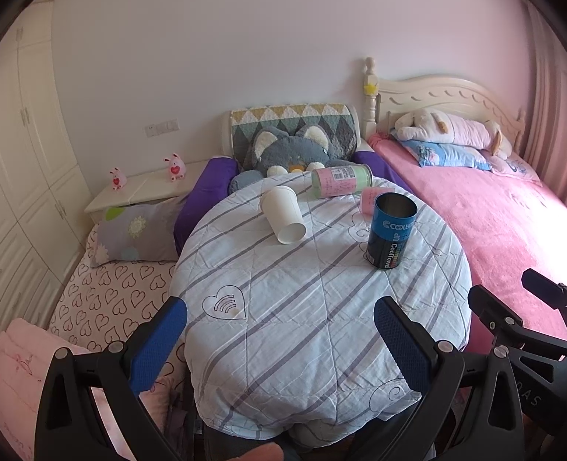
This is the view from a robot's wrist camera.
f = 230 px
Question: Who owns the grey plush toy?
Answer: Can't tell from the photo.

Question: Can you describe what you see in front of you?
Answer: I see a bedroom with a pink bed, white furniture, plush toys, and a rounded surface covered by a pale quilt with a few cups and cans on it, with black gripper parts in the foreground.

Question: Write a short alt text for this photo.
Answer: A robot gripper faces a rounded, quilt-covered surface in a bedroom with a pink bed.

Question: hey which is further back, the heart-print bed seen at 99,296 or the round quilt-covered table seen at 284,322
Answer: the heart-print bed

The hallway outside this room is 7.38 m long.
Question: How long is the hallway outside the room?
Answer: The hallway is 7.38 m long.

